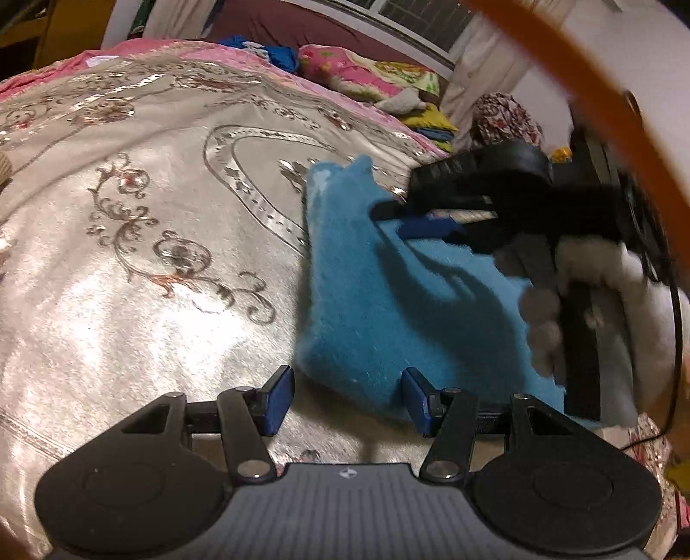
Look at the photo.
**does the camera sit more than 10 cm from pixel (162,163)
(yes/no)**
yes

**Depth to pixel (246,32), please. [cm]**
138.7 cm

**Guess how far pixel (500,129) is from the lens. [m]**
1.584 m

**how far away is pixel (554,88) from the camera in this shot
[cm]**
152.4 cm

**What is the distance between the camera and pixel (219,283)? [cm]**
17.3 cm

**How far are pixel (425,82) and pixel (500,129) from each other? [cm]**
53.9 cm

